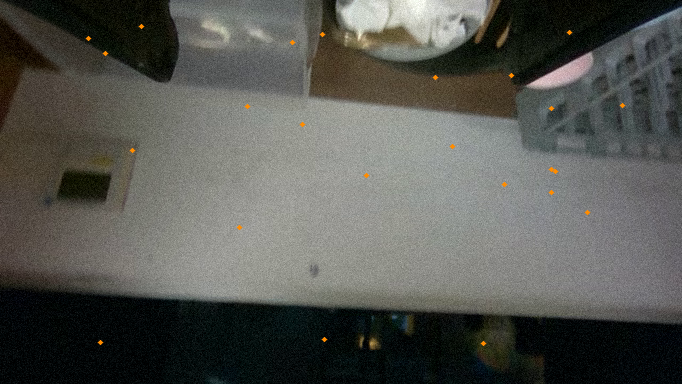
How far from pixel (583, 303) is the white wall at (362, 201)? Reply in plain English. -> From the white wall at (362, 201) to pixel (583, 303) it is 45.4 centimeters.
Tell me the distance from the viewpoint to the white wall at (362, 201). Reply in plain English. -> The distance between the lens and the white wall at (362, 201) is 64.7 centimeters.
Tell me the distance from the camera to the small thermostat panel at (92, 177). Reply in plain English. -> From the lens, the small thermostat panel at (92, 177) is about 59.5 centimeters away.
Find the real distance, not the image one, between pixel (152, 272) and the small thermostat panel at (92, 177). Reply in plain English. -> Straight-line distance, pixel (152, 272) to the small thermostat panel at (92, 177): 19.9 centimeters.
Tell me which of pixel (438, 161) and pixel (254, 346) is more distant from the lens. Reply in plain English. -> Measured from the camera, the farther of pixel (438, 161) and pixel (254, 346) is pixel (438, 161).
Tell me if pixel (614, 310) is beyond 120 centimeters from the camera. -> No.
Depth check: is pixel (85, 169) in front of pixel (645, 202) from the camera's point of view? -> Yes.
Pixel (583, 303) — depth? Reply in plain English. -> The scene depth at pixel (583, 303) is 64.0 centimeters.
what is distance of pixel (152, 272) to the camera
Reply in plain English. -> Pixel (152, 272) is at a depth of 57.6 centimeters.
